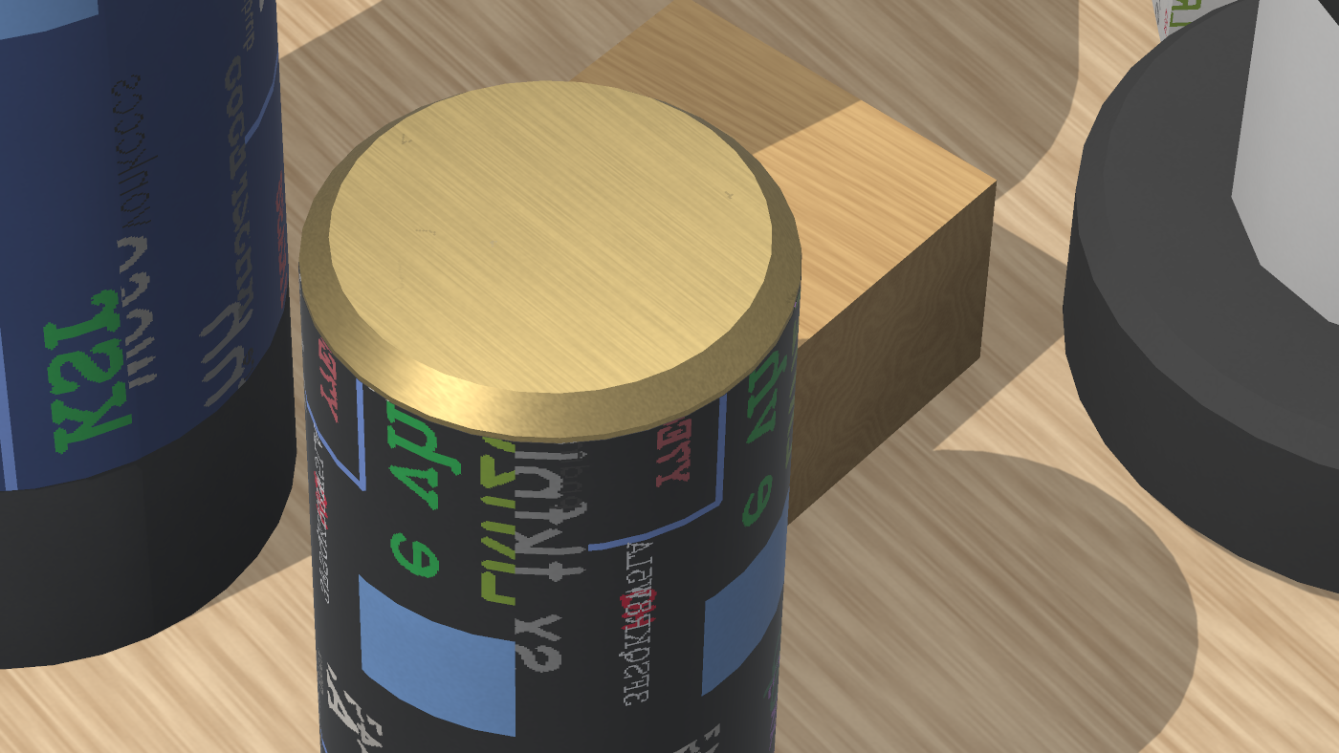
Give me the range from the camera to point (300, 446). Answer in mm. ~798 millimeters
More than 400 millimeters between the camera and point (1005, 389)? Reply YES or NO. YES
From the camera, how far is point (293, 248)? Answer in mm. ~828 millimeters
